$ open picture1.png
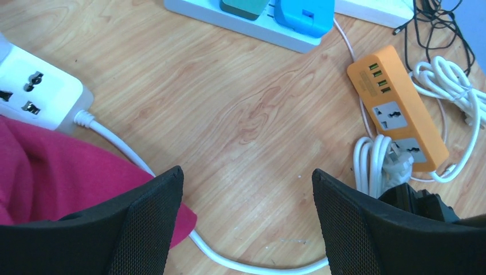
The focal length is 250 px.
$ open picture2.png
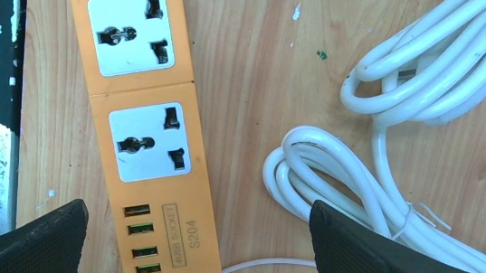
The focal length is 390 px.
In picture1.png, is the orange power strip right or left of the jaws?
right
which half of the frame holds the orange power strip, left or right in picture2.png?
left
